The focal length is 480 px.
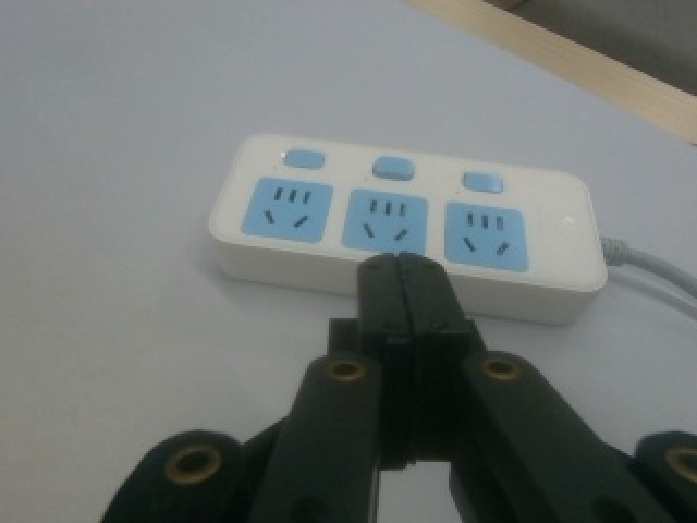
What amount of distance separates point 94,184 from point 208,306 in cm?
10.3

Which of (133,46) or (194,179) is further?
(133,46)

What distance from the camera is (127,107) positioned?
29.0 centimetres

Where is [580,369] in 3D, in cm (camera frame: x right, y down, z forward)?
(9.8, 4.5, 19.7)

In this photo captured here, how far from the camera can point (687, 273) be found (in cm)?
21.1

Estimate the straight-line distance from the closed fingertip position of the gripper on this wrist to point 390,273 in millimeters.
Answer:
4

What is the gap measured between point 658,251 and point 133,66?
0.336 metres

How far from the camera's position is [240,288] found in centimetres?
21.5

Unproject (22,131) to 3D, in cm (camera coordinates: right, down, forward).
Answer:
(-18.7, -7.4, 27.2)

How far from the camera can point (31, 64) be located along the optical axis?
1.025 ft

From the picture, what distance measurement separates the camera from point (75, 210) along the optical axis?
0.238 m

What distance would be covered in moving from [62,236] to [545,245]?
22.3 centimetres

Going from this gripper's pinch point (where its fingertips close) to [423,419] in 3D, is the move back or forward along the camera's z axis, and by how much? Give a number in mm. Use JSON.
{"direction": "back", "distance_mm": 31}

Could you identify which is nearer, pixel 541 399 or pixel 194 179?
pixel 541 399

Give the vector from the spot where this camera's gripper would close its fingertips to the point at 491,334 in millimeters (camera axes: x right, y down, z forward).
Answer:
(52, 25, 93)

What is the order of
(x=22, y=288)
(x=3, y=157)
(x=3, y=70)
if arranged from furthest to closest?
1. (x=3, y=70)
2. (x=3, y=157)
3. (x=22, y=288)

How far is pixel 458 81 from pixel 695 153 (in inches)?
6.05

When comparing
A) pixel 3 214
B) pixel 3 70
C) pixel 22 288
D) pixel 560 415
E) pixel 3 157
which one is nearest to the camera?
pixel 560 415

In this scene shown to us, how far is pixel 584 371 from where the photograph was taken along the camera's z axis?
197 mm

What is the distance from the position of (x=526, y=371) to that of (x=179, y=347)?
0.159 m

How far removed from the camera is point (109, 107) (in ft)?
0.949

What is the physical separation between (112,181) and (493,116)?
8.99 inches

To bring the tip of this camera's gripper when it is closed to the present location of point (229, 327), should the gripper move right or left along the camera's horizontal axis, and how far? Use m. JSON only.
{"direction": "left", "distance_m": 0.061}

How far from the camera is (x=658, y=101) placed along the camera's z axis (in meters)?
0.356

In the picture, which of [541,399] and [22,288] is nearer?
[541,399]

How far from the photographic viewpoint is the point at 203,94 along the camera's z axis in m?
0.300

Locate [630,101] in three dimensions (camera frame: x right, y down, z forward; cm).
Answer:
(21.3, -12.1, 35.2)
